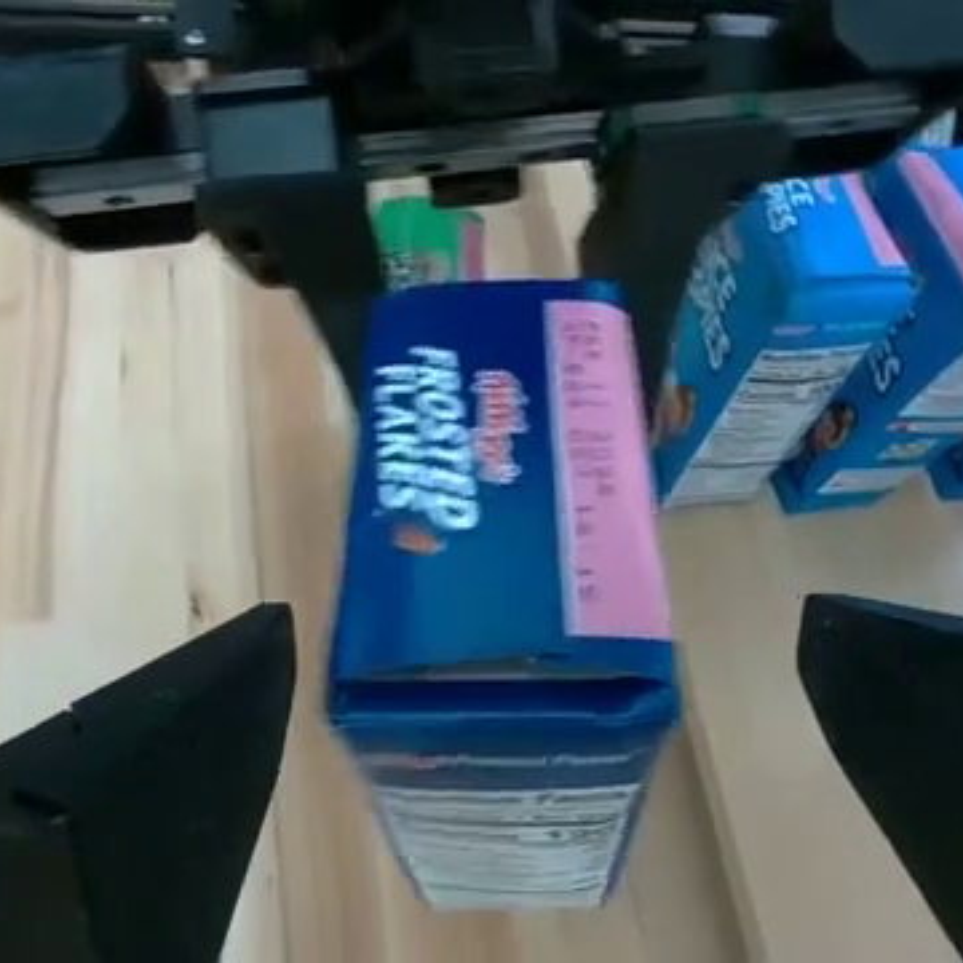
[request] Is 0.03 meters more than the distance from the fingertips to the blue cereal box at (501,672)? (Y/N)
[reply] Y
